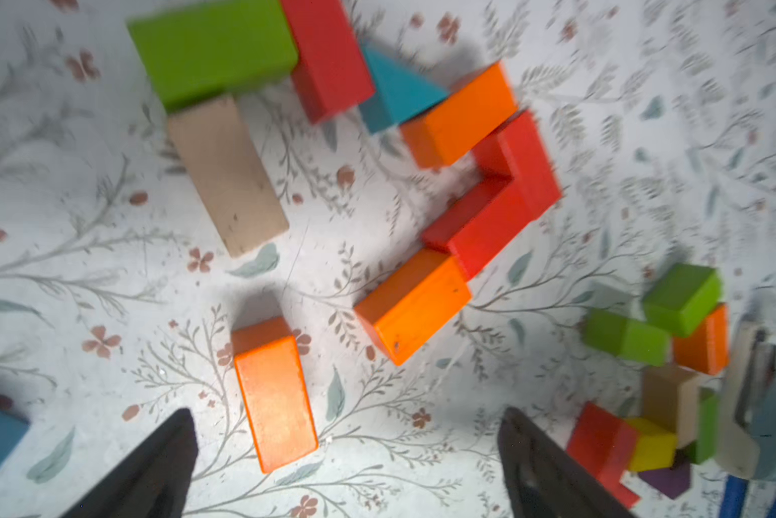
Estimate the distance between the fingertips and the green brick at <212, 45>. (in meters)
Estimated at 0.138 meters.
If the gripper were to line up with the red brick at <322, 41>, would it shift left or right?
I'm going with left.
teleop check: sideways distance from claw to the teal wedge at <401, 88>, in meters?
Best guess: 0.028 meters right.
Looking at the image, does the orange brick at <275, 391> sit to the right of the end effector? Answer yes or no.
no
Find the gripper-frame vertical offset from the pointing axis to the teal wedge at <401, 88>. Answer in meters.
Go 0.072 meters up.
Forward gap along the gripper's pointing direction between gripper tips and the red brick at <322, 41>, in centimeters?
Still 11.1 centimeters.
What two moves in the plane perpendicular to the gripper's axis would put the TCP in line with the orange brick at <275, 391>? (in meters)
Shift 0.033 meters left and 0.047 meters down.
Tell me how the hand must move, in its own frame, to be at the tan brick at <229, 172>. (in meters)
Go 0.049 meters left, 0.044 meters up and 0.077 meters forward.
